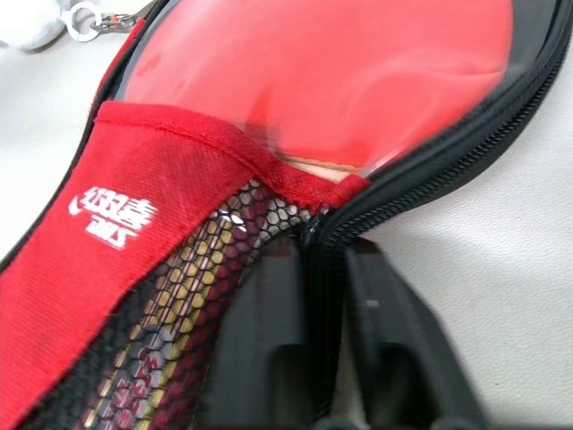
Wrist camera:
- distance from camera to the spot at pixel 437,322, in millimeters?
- 66 millimeters
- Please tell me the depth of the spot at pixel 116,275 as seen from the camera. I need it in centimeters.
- 8.6 centimeters
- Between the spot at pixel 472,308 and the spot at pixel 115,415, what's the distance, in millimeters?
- 87 millimeters
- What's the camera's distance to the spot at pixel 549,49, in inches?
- 3.9 inches
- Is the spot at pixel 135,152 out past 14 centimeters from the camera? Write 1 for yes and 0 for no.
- 0
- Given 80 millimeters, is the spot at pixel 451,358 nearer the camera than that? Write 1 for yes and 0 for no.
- 1
